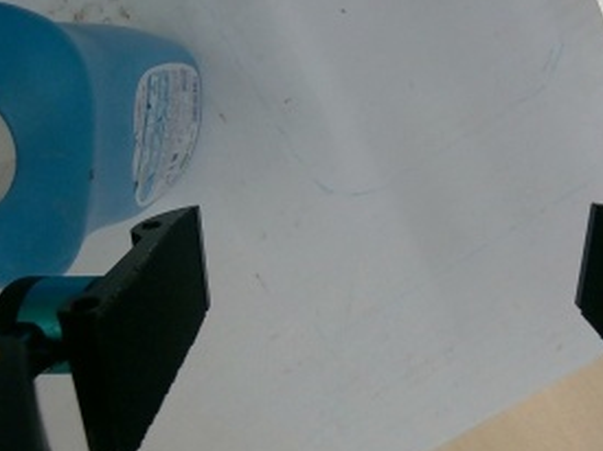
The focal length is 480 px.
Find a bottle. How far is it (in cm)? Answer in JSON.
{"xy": [40, 110], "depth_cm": 12.0}
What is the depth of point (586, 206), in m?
0.318
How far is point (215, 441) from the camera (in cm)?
33.6
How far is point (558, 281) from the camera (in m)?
0.329
